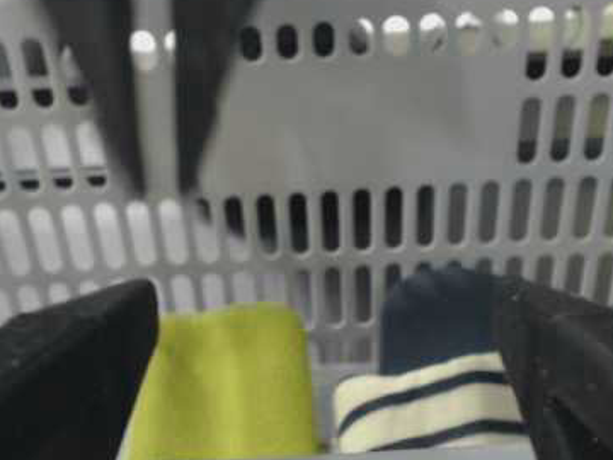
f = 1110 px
Is the spot at x=218, y=305 less than 30 centimeters away from where the picture was taken? Format: JSON
Answer: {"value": false}
Please report the distance between the lens and the cloth located at x=229, y=384. Report lengths in centimetres. Format: JSON
Answer: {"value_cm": 40.6}
I'd like the distance from the camera to the spot at x=567, y=189. Report lengths in centimetres. Format: JSON
Answer: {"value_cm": 45.0}
